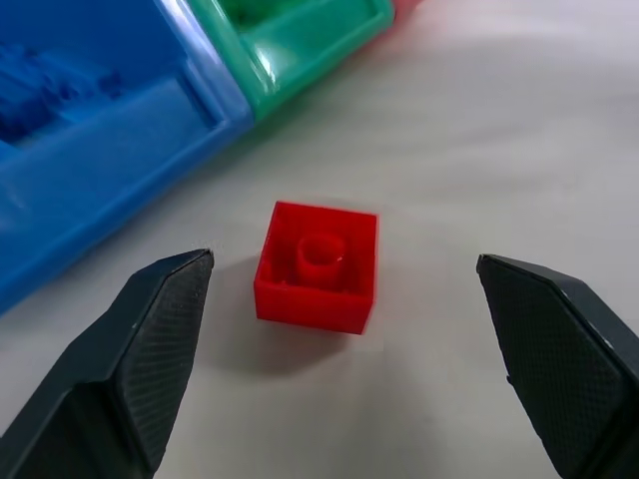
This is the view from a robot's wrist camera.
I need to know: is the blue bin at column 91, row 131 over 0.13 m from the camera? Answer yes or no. no
